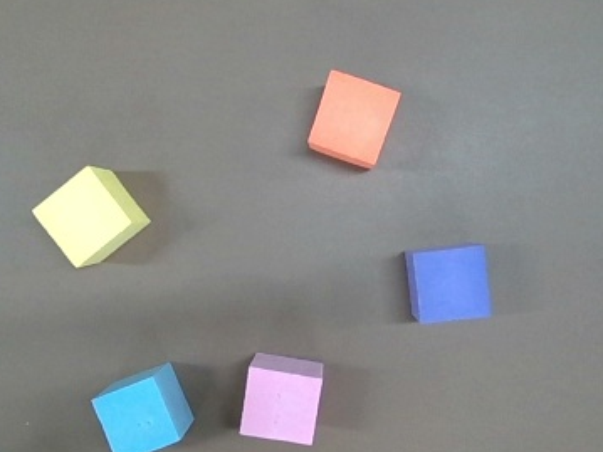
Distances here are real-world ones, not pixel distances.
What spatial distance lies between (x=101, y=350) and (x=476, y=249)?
35.3 cm

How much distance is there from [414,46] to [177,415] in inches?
15.26

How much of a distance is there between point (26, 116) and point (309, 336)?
32.9 cm

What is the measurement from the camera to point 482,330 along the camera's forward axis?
1.940 ft

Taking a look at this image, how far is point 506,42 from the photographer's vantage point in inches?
23.17

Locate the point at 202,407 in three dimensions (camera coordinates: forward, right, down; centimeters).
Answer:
(60.2, -9.3, 17.1)

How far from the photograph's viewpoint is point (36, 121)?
605 mm

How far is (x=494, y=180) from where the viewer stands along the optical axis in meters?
0.59

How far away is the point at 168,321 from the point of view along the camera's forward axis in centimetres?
60.3

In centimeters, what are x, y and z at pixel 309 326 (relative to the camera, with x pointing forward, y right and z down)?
(59.7, 0.8, 9.4)

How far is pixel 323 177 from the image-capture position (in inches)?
23.49

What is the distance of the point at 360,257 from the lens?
23.45 inches

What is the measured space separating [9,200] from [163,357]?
20.3cm

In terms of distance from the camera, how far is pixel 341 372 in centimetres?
59.6

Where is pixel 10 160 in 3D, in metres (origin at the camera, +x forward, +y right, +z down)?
(0.606, -0.267, -0.059)

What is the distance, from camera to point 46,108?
23.81 inches

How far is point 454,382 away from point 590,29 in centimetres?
34.0

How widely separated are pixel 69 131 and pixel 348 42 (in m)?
0.27
